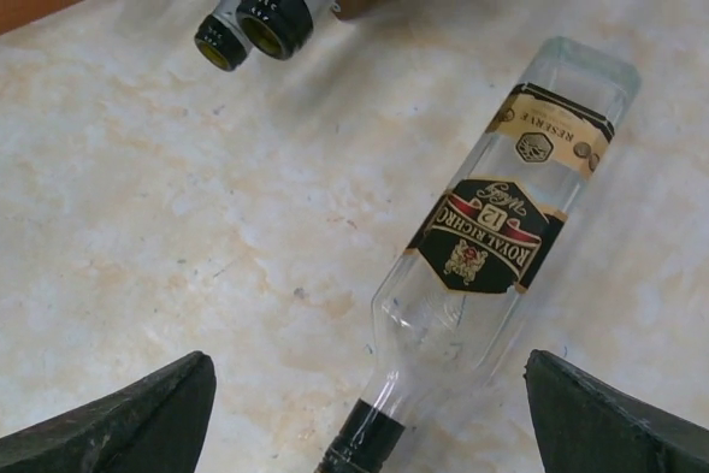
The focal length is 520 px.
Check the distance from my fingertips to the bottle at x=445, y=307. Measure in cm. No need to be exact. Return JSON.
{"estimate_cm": 11}

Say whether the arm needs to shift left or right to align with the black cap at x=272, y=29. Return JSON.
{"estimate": "left"}

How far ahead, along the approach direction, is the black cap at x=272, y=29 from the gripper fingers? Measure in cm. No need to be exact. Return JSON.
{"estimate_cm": 13}

